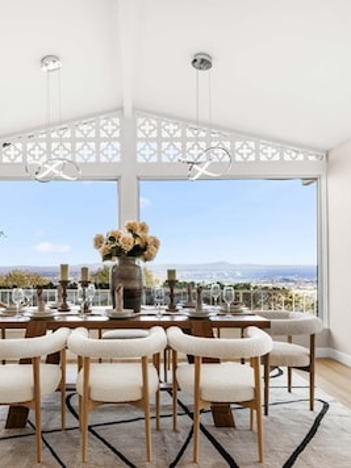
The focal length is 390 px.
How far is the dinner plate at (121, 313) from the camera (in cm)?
282.6
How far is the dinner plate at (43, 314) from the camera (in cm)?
281.2
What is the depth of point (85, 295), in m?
3.12
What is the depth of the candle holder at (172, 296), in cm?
317.3
